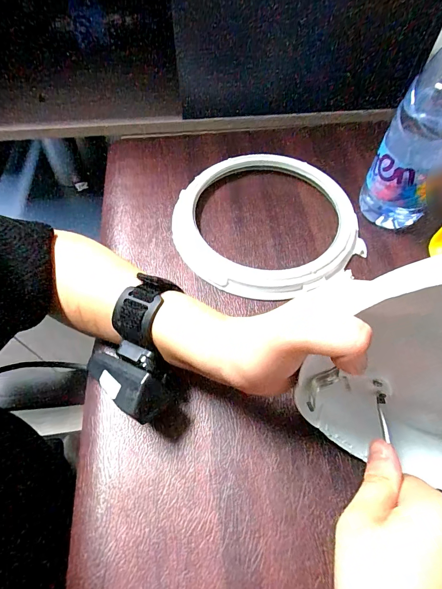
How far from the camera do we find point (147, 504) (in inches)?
9.91

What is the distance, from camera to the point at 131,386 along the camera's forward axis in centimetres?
23.4

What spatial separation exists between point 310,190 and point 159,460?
332mm

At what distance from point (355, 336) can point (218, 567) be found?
19.5 centimetres

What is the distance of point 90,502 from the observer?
0.252 meters

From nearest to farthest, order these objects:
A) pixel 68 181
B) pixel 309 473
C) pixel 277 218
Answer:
pixel 309 473 → pixel 277 218 → pixel 68 181

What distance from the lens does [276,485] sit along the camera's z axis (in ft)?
0.848

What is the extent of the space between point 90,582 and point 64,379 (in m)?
0.236

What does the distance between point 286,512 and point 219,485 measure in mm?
51

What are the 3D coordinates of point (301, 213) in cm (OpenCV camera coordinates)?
(9.5, -9.5, 40.3)

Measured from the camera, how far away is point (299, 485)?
0.259 m

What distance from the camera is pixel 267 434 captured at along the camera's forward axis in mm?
279

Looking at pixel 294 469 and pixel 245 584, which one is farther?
pixel 294 469

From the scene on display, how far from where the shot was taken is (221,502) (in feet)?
0.830

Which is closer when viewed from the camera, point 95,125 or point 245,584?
point 245,584

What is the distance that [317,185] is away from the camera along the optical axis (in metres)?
0.416

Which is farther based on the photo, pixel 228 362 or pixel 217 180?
pixel 217 180

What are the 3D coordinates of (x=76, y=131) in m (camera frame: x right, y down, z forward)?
(-0.195, -0.221, 0.468)

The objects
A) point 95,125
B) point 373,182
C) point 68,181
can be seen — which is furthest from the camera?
point 68,181

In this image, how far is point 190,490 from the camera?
257 millimetres

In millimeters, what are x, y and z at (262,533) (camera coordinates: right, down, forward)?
(29, 169, 243)

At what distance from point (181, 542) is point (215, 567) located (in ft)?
0.090

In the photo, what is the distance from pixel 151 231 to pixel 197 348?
211 mm
